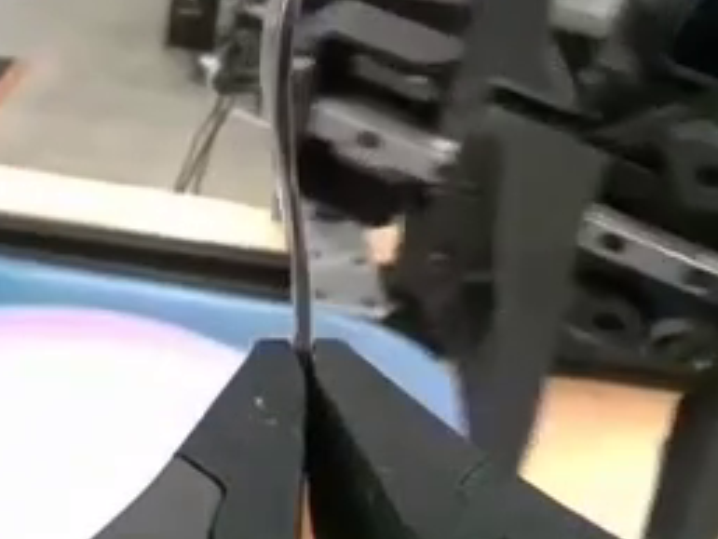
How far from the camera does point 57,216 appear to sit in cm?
56.0

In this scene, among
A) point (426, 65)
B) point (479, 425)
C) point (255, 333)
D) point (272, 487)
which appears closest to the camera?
point (272, 487)

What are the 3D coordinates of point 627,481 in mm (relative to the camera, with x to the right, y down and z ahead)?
(130, 105, 478)

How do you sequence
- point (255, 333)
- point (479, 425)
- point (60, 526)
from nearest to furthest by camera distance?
point (479, 425), point (60, 526), point (255, 333)

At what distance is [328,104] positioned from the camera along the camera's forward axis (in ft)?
0.711

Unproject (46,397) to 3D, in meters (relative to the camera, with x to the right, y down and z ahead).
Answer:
(-0.144, 0.059, 0.402)

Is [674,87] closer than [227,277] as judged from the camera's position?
Yes

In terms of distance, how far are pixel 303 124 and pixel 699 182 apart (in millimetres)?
88

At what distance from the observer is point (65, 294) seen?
0.487 m

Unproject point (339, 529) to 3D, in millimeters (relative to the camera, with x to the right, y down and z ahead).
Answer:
(-2, 23, 81)

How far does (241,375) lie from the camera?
95mm

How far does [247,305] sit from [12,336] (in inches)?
5.45

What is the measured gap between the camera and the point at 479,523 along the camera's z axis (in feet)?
0.217

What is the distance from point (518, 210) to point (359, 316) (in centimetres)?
32.6

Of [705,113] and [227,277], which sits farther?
[227,277]

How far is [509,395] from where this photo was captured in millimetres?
186

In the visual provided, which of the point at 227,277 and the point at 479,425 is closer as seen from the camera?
the point at 479,425

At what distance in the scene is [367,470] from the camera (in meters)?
0.074

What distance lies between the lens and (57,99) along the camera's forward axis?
314.2 centimetres

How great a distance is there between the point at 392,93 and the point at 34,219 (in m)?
0.394

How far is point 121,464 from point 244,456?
1.093 ft

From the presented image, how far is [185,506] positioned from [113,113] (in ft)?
10.612

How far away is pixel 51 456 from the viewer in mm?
381
